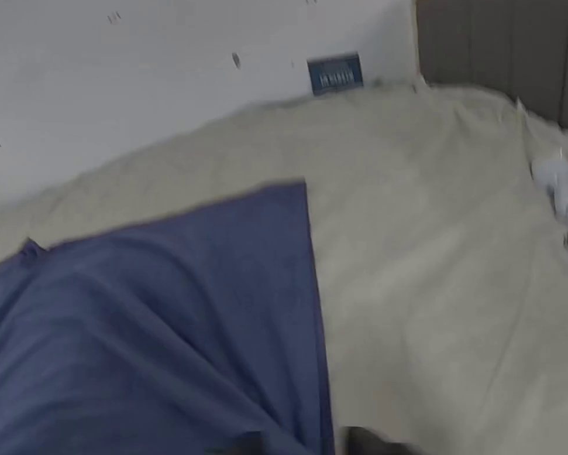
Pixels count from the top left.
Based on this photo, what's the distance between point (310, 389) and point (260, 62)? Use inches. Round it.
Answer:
about 41 inches
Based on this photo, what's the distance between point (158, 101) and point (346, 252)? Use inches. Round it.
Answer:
about 39 inches
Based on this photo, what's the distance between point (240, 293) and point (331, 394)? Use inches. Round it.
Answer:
about 5 inches
